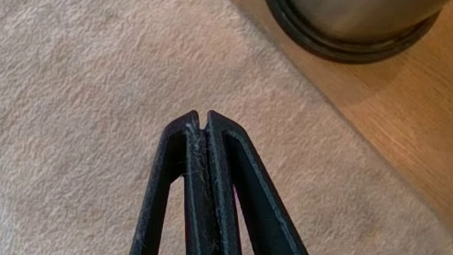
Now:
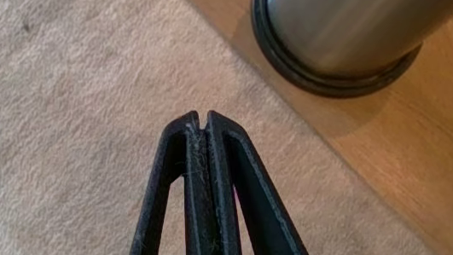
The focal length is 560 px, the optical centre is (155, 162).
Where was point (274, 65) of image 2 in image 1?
[284, 28]
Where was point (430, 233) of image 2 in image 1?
[444, 206]
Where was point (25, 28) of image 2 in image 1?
out of view
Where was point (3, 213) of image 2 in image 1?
[1, 185]
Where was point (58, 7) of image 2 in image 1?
out of view
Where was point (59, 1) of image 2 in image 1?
out of view
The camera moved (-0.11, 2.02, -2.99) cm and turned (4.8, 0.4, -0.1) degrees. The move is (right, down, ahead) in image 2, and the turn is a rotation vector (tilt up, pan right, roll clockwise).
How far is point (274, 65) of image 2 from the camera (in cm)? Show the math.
In image 1: (284, 28)
Lens distortion: small
Corrected for the turn = (284, 28) rotated by (-4.8, -0.4, 0.1) degrees = (278, 77)
Parallax in y = 77 − 65 = 12 px
Pixels from centre = 77 − 162 = -85 px
Depth = (focal length × move down − pixels from centre × move ahead) ÷ parallax = (560 × 2.02 − (-85) × (-2.99)) ÷ 12 = (1131.2 − 254.15) ÷ 12 = 877.05 ÷ 12 = 73.1 cm
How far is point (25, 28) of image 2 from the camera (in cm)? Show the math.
In image 1: out of view, so can't triangulate
Depth by eye ≈ 73.1 cm
